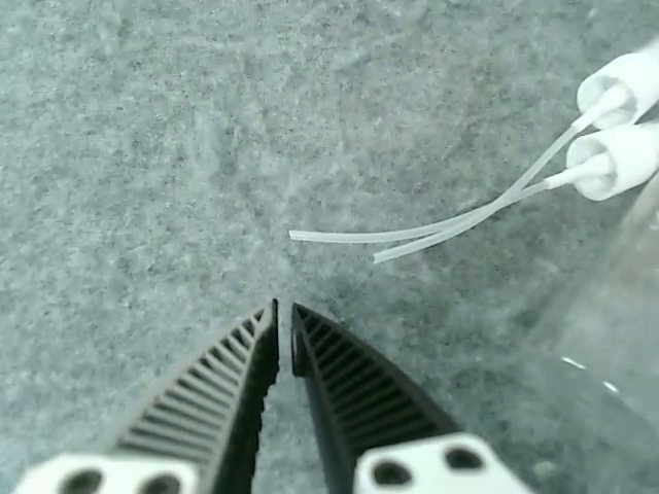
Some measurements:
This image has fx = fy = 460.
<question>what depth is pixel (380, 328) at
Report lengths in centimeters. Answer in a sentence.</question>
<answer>Pixel (380, 328) is at a depth of 16.5 centimeters.</answer>
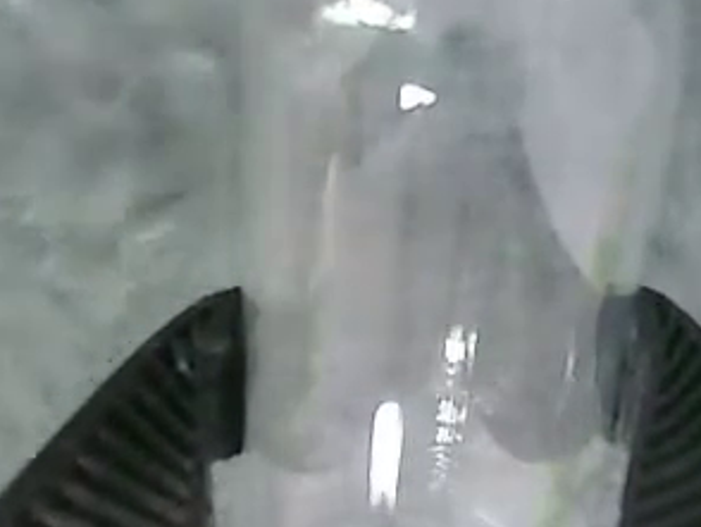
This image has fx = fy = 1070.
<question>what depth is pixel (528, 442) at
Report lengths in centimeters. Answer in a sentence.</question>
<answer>Pixel (528, 442) is at a depth of 14.5 centimeters.</answer>
